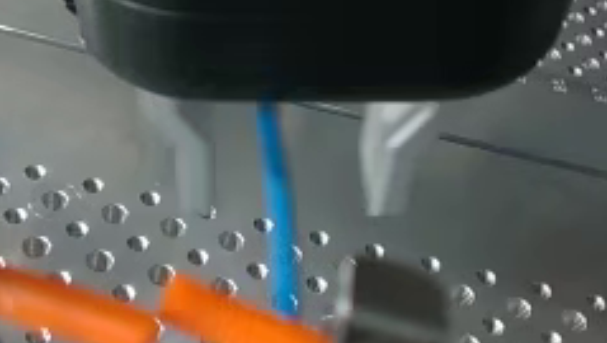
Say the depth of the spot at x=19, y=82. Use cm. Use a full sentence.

In this image, the depth of the spot at x=19, y=82 is roughly 28.0cm.

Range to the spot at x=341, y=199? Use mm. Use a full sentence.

In camera coordinates, the spot at x=341, y=199 has a depth of 284mm.

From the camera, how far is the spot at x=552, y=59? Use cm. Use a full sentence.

The spot at x=552, y=59 lies at roughly 38.6cm from the camera.

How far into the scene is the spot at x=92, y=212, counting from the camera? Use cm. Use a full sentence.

Along the camera's viewing axis, the spot at x=92, y=212 is 24.9cm out.

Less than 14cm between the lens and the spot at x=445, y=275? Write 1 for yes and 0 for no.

0

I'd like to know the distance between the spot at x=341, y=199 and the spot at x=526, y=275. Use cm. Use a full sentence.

Taking depth into account, the spot at x=341, y=199 and the spot at x=526, y=275 are 7.0cm apart.

